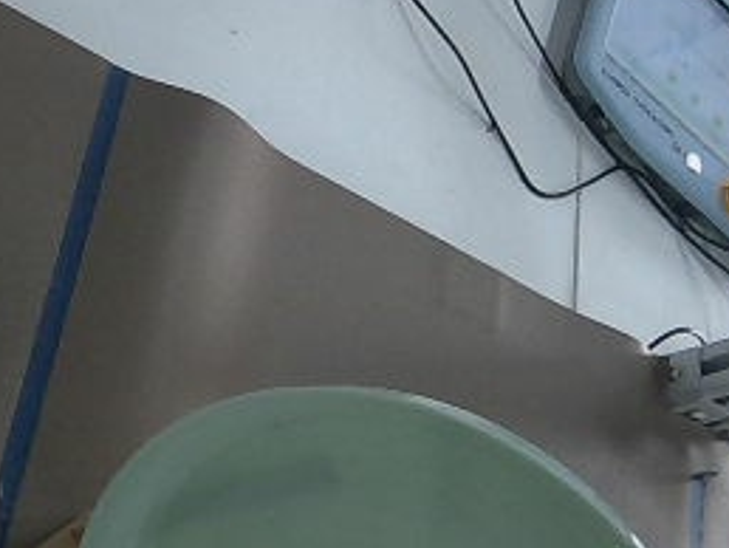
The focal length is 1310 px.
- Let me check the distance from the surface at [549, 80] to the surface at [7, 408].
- 57.8 cm.
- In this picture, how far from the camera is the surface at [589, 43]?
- 96.1 cm.
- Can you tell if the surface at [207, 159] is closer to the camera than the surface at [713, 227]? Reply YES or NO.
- YES.
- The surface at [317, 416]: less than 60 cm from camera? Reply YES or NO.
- YES.
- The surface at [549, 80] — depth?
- 96.5 cm.
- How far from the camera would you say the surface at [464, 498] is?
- 35.0 cm.
